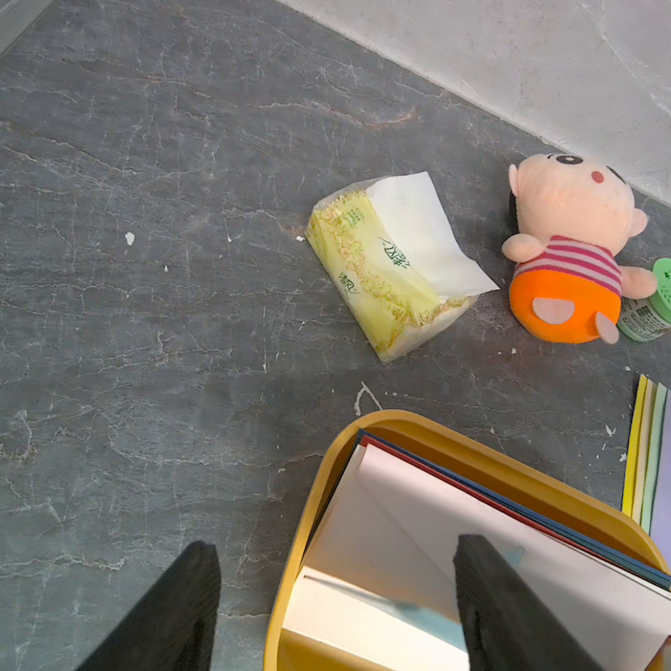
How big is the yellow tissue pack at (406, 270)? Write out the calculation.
True size ≈ 13.1 cm
Edges: (353, 183), (443, 330)
Size in the image = √((443 - 353)² + (330 - 183)²) = 172 px
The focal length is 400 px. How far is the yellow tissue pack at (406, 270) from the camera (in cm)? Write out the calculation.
Distance from the camera = focal length · true size / size in the image = 400 · 13.1 / 172 = 30.5 cm
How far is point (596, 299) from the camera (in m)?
0.328
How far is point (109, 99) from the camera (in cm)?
33.5
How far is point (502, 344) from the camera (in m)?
0.366
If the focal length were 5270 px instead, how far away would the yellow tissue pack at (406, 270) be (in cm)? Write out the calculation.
Distance from the camera = focal length · true size / size in the image = 5270 · 13.1 / 172 = 401.4 cm
